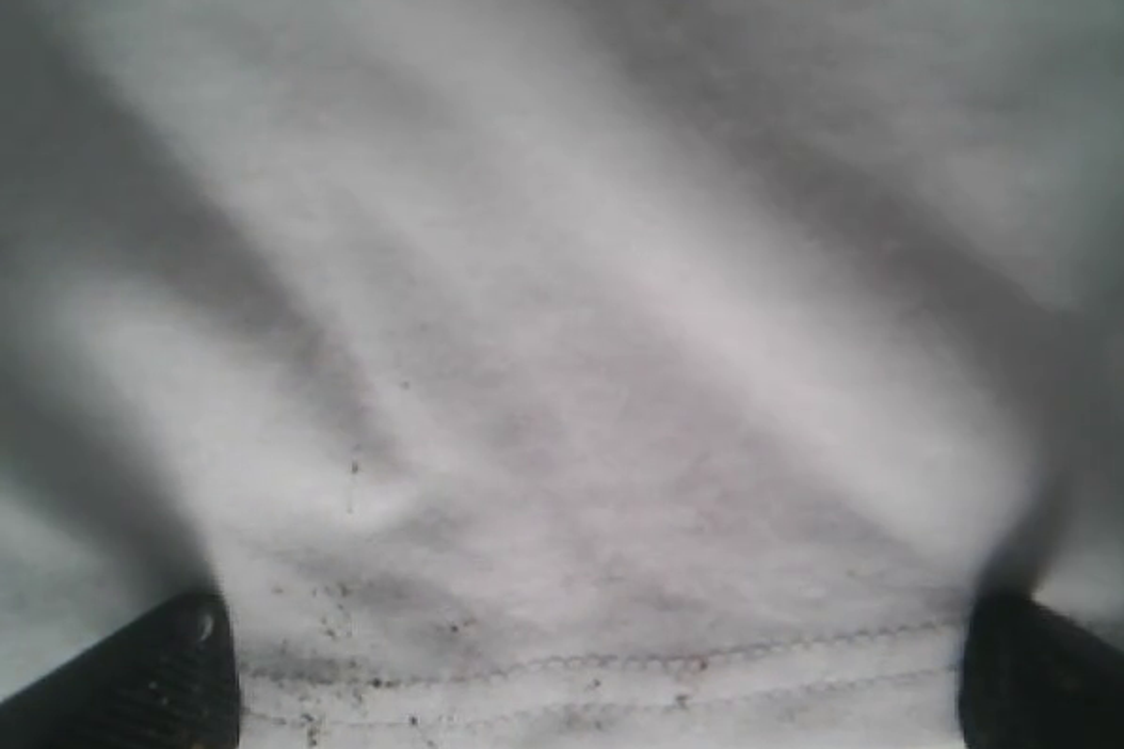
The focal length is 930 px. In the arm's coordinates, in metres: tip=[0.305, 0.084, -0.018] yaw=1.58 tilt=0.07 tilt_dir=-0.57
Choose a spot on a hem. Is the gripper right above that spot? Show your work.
Hem: pixel (603, 676)
Where the gripper would land: (611, 650)
Offset right in the image ≈ -0.001 m
Offset up in the image ≈ -0.004 m
Image right, in the arm's axes = (cos(yaw), sin(yaw)) = (cos(1.58), sin(1.58)) = (-0.009, 1.000)
Image up, in the arm's axes = (-sin(yaw), cos(yaw)) = (-1.000, -0.009)
Move = offset right · image right + offset up · image up = -0.001 · (-0.009, 1.000) + (-0.004) · (-1.000, -0.009) = (0.004, -0.001) m
Goal = tip + move = (0.305, 0.084) + (0.004, -0.001) = (0.309, 0.083) m
Length of the move = √(0.004² + (-0.001)²) = 0.004 m
Lined up (within 0.02 m)? 0.004 < 0.02, so yes
